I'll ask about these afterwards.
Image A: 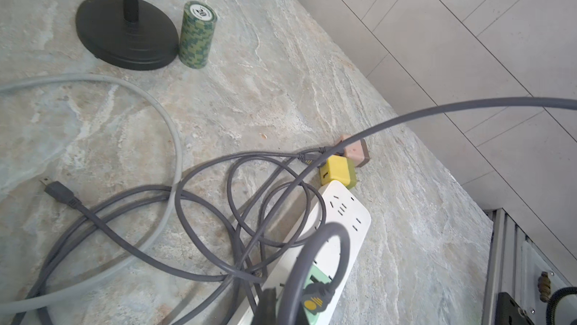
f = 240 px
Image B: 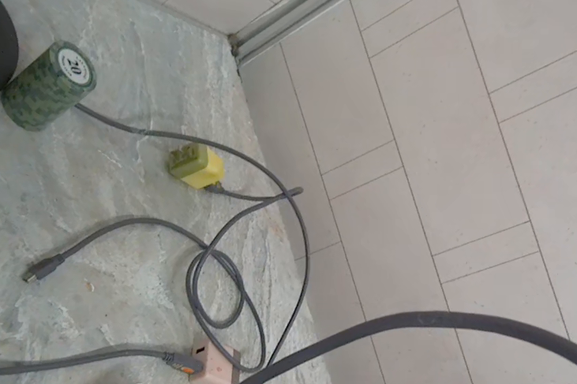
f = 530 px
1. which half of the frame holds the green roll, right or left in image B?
left
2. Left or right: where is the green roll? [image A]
left
